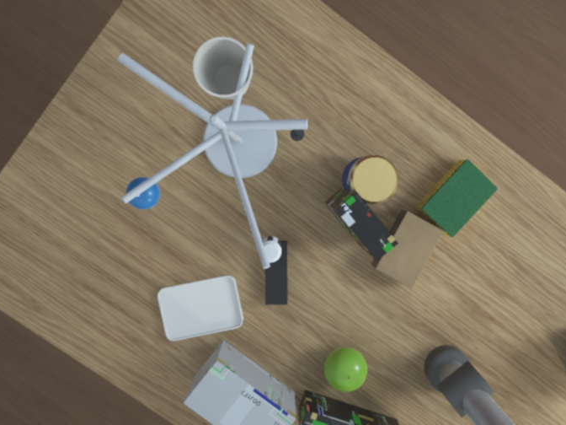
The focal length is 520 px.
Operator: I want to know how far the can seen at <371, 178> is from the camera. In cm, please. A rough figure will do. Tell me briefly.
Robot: Looks like 77 centimeters.
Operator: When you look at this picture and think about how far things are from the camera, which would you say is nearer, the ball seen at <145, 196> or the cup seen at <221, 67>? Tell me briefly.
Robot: Should be the ball.
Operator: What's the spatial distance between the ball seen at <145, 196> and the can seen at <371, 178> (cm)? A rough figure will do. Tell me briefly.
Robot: I'd say 33 centimeters.
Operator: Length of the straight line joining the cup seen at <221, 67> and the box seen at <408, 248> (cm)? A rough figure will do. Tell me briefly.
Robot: Straight line: 41 centimeters.
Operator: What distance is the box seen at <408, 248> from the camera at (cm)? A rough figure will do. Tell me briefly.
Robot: Around 84 centimeters.
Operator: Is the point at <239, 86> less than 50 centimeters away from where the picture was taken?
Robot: No.
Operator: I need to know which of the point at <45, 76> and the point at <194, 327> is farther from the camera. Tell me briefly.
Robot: The point at <45, 76> is deeper.
